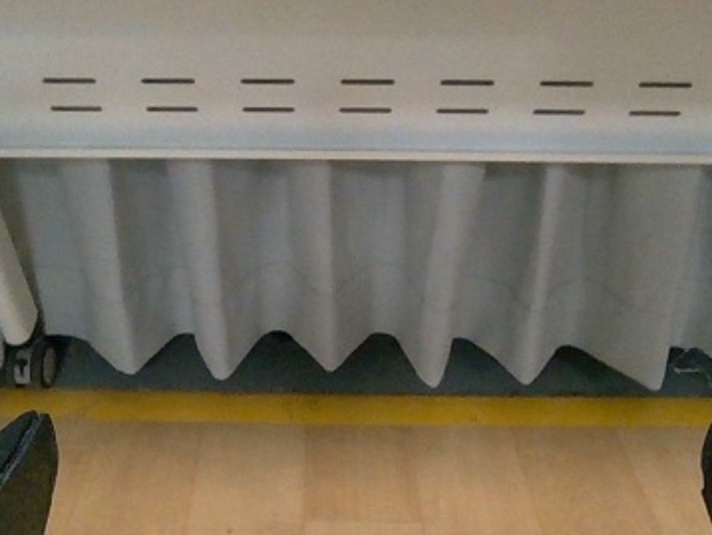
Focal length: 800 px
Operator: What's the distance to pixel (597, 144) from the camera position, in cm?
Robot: The depth is 77.1 centimetres.
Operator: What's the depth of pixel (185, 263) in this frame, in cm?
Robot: I'd say 84.9 centimetres.
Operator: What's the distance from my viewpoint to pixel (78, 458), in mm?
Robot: Around 823 millimetres.
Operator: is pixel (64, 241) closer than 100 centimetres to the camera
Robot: yes
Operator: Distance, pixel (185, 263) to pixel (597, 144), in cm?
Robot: Looks like 43.5 centimetres.
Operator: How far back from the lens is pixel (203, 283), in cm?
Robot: Approximately 85.4 centimetres.
